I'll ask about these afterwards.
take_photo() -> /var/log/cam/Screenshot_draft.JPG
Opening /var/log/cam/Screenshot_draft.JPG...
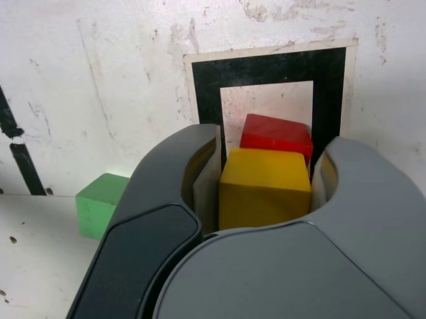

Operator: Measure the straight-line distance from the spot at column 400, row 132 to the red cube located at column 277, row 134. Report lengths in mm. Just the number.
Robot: 85
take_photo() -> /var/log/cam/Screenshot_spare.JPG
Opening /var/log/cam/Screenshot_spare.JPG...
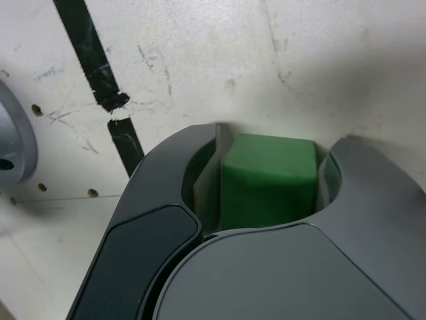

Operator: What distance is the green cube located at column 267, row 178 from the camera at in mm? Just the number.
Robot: 106
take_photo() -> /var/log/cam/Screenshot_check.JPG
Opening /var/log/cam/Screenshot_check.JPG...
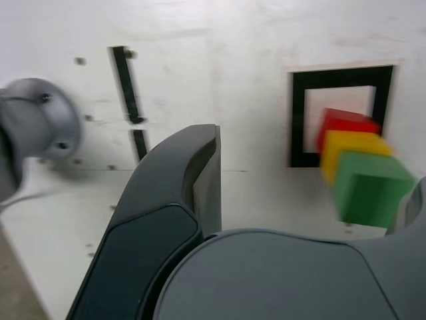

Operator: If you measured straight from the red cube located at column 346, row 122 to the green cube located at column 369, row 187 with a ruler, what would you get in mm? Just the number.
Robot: 82
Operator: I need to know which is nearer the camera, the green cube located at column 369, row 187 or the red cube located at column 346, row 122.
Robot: green cube
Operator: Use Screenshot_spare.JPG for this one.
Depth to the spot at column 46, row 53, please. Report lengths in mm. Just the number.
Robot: 155
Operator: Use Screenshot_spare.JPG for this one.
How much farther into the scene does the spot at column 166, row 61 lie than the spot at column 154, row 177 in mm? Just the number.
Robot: 49
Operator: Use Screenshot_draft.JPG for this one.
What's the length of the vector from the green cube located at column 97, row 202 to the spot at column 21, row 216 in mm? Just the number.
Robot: 156
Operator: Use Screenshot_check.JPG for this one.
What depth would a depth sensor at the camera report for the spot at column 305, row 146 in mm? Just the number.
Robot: 285
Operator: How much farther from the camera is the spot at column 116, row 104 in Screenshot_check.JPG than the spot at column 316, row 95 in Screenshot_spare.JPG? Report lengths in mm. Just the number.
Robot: 187
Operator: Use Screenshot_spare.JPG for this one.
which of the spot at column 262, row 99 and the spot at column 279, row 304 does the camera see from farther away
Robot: spot at column 262, row 99
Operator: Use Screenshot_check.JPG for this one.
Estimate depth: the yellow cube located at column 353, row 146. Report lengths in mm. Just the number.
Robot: 203
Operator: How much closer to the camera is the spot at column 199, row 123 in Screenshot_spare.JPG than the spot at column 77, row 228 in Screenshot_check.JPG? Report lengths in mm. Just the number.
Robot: 267
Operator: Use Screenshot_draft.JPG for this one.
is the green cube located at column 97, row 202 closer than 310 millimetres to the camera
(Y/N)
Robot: Y
